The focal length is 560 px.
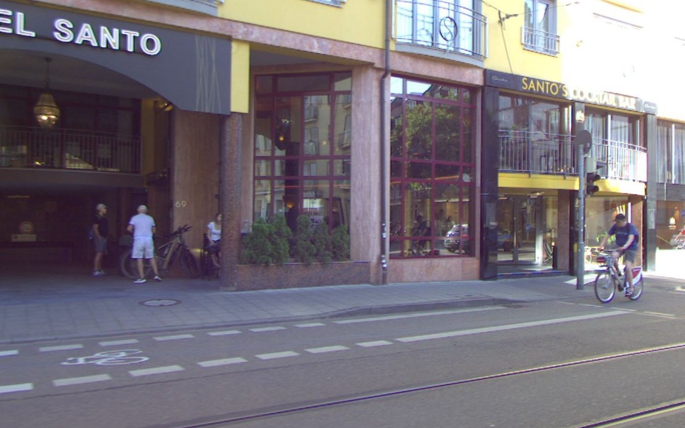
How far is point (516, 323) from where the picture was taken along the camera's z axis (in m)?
8.59

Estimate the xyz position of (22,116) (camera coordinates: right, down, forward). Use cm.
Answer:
(-1026, -301, 1800)

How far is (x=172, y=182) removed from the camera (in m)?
14.5

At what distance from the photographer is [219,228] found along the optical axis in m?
13.7

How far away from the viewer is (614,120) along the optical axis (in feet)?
59.6

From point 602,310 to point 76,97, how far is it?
54.4 feet

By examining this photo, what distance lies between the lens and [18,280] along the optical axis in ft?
39.9

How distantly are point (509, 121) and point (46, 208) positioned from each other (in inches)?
916

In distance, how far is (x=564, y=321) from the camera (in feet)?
28.9

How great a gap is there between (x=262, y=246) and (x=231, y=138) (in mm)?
2218

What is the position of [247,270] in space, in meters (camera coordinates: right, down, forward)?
(-1.97, 1.11, 11.63)

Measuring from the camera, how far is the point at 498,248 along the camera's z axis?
77.7 feet

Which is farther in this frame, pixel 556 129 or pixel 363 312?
pixel 556 129

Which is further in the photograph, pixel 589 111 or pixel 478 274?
pixel 589 111

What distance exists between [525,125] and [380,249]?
5.97 m

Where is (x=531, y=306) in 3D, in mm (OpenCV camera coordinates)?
(3534, 1667, 10551)

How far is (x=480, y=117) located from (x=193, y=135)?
751 centimetres

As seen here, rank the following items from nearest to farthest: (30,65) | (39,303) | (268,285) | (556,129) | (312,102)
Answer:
(39,303)
(268,285)
(30,65)
(556,129)
(312,102)

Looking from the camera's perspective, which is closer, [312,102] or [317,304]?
[317,304]

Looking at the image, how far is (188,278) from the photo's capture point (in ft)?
42.6

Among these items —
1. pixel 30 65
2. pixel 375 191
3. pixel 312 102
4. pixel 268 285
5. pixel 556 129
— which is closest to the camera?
pixel 268 285

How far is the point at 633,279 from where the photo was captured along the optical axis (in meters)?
12.3

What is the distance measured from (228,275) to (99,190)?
11.3m
